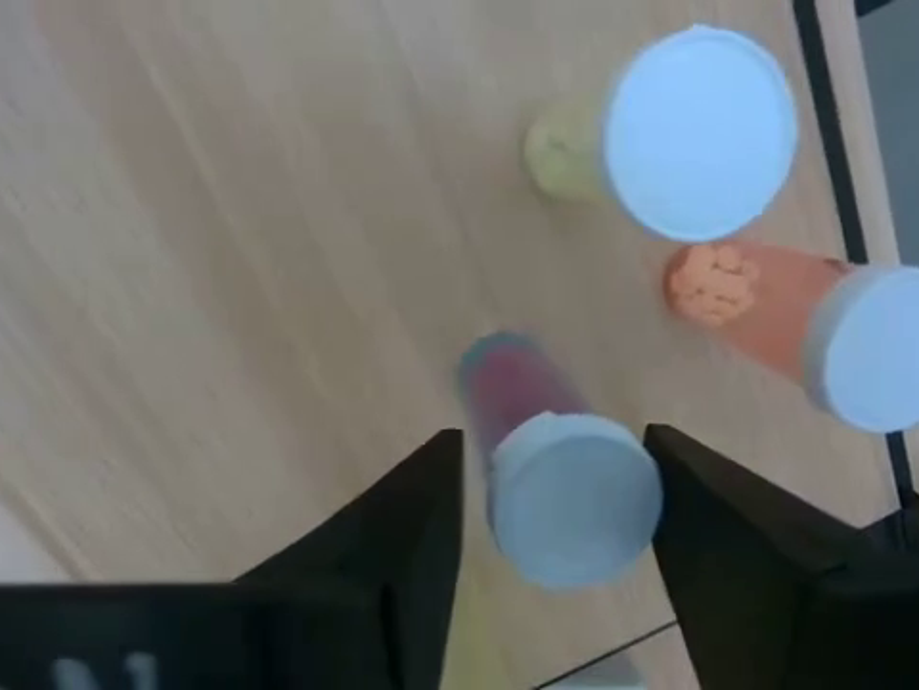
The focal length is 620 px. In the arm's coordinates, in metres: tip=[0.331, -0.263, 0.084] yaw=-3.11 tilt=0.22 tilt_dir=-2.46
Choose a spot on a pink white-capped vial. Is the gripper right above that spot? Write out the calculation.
Pink white-capped vial: pixel (542, 460)
Going straight down, the gripper lands at: (553, 453)
Offset right in the picture ≈ -0.006 m
Offset up in the picture ≈ 0.006 m
Picture right, in the arm's axes = (cos(yaw), sin(yaw)) = (cos(-3.11), sin(-3.11)) = (-1.000, -0.032)
Picture up, in the arm's axes = (-sin(yaw), cos(yaw)) = (0.032, -1.000)
Move = offset right * picture right + offset up * picture up = -0.006 * (-1.000, -0.032) + 0.006 * (0.032, -1.000) = (0.006, -0.006) m
Target = tip + move = (0.331, -0.263) + (0.006, -0.006) = (0.337, -0.269) m
Length of the move = sqrt(0.006^2 + (-0.006)^2) = 0.008 m
Lined up (within 0.02 m)? 0.008 < 0.02, so yes
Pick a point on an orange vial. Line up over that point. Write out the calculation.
Orange vial: pixel (824, 336)
Going straight down, the gripper lands at: (553, 453)
Offset right in the picture ≈ 0.038 m
Offset up in the picture ≈ 0.023 m
Picture right, in the arm's axes = (cos(yaw), sin(yaw)) = (cos(-3.11), sin(-3.11)) = (-1.000, -0.032)
Picture up, in the arm's axes = (-sin(yaw), cos(yaw)) = (0.032, -1.000)
Move = offset right * picture right + offset up * picture up = 0.038 * (-1.000, -0.032) + 0.023 * (0.032, -1.000) = (-0.037, -0.024) m
Target = tip + move = (0.331, -0.263) + (-0.037, -0.024) = (0.294, -0.287) m
Length of the move = sqrt((-0.037)^2 + (-0.024)^2) = 0.044 m
Lined up before moving (within 0.02 m)? 0.044 >= 0.02, so no
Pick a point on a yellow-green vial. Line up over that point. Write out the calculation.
Yellow-green vial: pixel (697, 131)
Going straight down, the gripper lands at: (553, 453)
Offset right in the picture ≈ 0.012 m
Offset up in the picture ≈ 0.052 m
Picture right, in the arm's axes = (cos(yaw), sin(yaw)) = (cos(-3.11), sin(-3.11)) = (-1.000, -0.032)
Picture up, in the arm's axes = (-sin(yaw), cos(yaw)) = (0.032, -1.000)
Move = offset right * picture right + offset up * picture up = 0.012 * (-1.000, -0.032) + 0.052 * (0.032, -1.000) = (-0.010, -0.052) m
Target = tip + move = (0.331, -0.263) + (-0.010, -0.052) = (0.321, -0.315) m
Length of the move = sqrt((-0.010)^2 + (-0.052)^2) = 0.053 m
Lined up before moving (within 0.02 m)? 0.053 >= 0.02, so no
